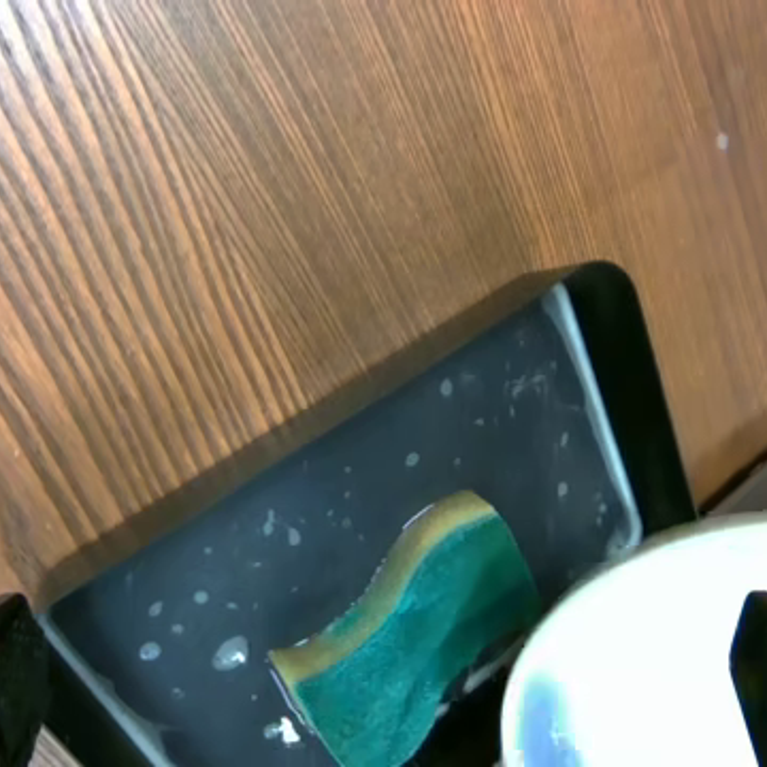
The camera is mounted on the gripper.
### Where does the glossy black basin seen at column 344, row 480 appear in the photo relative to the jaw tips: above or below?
above

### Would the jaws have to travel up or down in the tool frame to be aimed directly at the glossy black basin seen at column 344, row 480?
down

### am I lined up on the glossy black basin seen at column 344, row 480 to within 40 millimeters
no

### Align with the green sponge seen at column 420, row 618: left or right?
right

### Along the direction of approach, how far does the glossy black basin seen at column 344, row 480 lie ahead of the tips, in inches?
6.6 inches

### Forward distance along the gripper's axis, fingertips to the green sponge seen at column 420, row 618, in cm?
14.1 centimeters

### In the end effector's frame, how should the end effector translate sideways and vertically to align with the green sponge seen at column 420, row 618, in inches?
right by 0.5 inches and down by 5.4 inches

